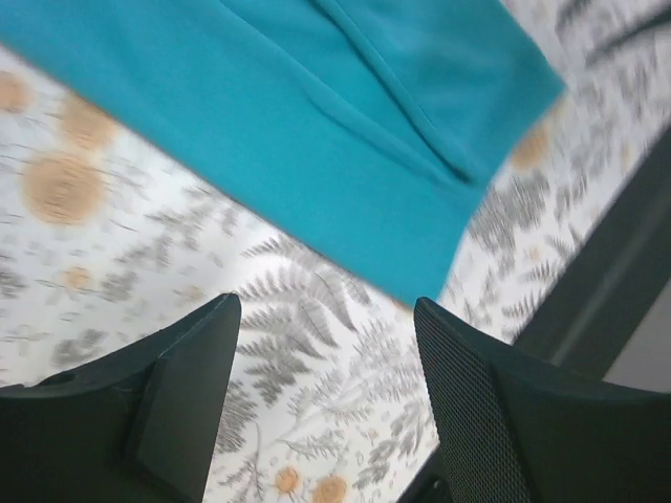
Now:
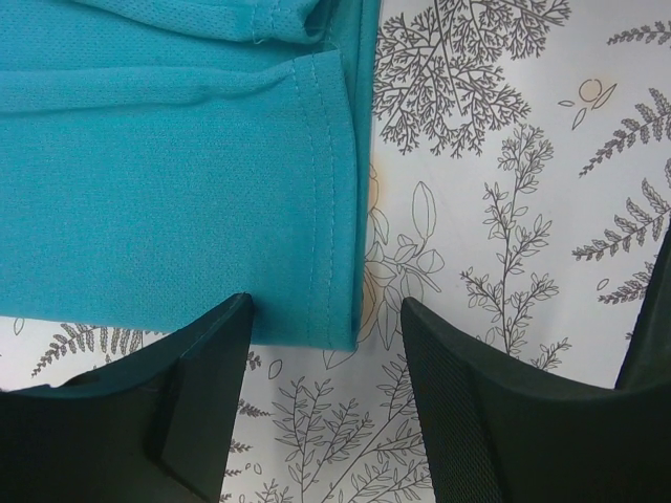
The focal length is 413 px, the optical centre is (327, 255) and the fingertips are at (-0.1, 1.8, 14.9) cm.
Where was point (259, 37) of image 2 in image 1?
[460, 169]
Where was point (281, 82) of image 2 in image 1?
[456, 190]
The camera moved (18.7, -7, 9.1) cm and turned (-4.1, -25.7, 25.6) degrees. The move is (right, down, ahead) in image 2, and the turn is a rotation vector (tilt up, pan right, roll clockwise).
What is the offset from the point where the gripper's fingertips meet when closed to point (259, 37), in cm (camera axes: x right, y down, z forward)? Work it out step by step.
Same point in image 1: (460, 169)
Lens distortion: small
Without the rotation = (460, 169) rotated by (4.1, 25.7, -25.6) degrees = (636, -4)
Parallax in x = 636 - 259 = 377 px
Pixels from centre = 636 - 327 = 309 px
Depth = (focal length * move right - pixels from centre * move ahead) / parallax = (413 * 18.7 - 309 * 9.1) / 377 = (7723.1 - 2811.9) / 377 = 4911.2 / 377 = 13.0 cm
Right of the camera = (x - centre x) * depth / focal length = (259 - 327) * 13.0 / 413 = -2.1 cm
Down from the camera = (y - centre y) * depth / focal length = (37 - 255) * 13.0 / 413 = -6.9 cm
Offset = (right, down, depth) - fingertips = (-2.1, -6.9, 13.0) - (-0.1, 1.8, 14.9) = (-2.0, -8.7, -1.9) cm
Between the fingers? no
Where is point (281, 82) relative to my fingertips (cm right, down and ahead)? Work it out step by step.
Same point in image 1: (456, 190)
Lens distortion: small
Without the rotation = (456, 190) rotated by (4.1, 25.7, -25.6) degrees = (642, 24)
Parallax in x = 642 - 281 = 361 px
Pixels from centre = 642 - 327 = 315 px
Depth = (focal length * move right - pixels from centre * move ahead) / parallax = (413 * 18.7 - 315 * 9.1) / 361 = (7723.1 - 2866.5) / 361 = 4856.6 / 361 = 13.5 cm
Right of the camera = (x - centre x) * depth / focal length = (281 - 327) * 13.5 / 413 = -1.5 cm
Down from the camera = (y - centre y) * depth / focal length = (82 - 255) * 13.5 / 413 = -5.7 cm
Offset = (right, down, depth) - fingertips = (-1.5, -5.7, 13.5) - (-0.1, 1.8, 14.9) = (-1.4, -7.5, -1.4) cm
Between the fingers? no
